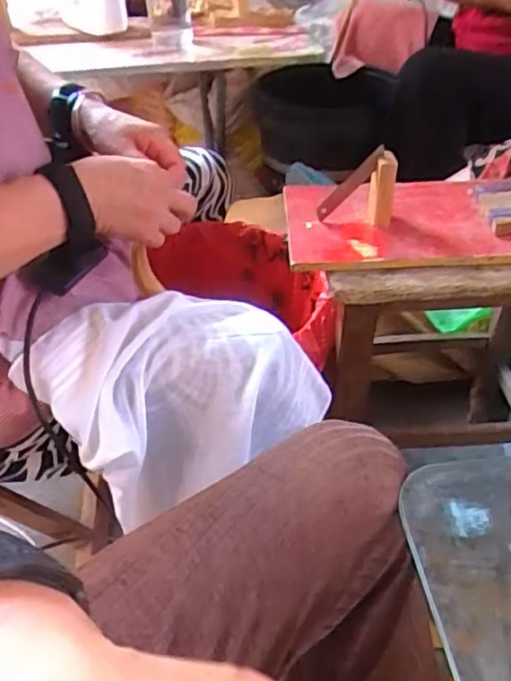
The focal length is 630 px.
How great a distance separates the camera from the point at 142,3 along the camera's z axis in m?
1.234

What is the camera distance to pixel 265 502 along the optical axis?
0.380 m

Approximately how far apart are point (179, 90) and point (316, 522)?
1287 millimetres

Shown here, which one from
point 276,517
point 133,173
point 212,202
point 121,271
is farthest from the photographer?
point 212,202

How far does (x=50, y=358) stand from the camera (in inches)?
20.13

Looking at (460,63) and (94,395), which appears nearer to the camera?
(94,395)

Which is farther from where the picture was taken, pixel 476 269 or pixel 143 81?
pixel 143 81

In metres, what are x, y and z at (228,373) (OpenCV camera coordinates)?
(-0.023, 0.028, 0.532)

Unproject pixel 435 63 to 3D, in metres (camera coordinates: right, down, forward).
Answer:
(0.341, -0.526, 1.194)

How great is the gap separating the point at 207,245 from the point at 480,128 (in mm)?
778

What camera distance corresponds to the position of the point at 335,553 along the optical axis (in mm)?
370

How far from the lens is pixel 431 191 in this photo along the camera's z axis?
0.773 meters

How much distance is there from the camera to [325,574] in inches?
14.59

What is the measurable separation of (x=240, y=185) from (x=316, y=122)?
36.4 centimetres

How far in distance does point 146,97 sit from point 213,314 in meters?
1.069

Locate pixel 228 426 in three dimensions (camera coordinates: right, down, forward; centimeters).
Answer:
(-2.4, 7.5, 54.3)

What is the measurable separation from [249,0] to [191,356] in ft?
3.380

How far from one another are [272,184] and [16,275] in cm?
97.5

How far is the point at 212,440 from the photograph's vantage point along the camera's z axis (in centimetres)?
55.2

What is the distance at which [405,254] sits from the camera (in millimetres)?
665

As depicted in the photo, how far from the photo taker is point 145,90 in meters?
1.441

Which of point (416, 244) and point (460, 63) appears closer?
point (416, 244)

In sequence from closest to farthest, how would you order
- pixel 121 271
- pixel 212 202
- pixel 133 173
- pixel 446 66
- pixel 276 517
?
pixel 276 517 < pixel 133 173 < pixel 121 271 < pixel 212 202 < pixel 446 66
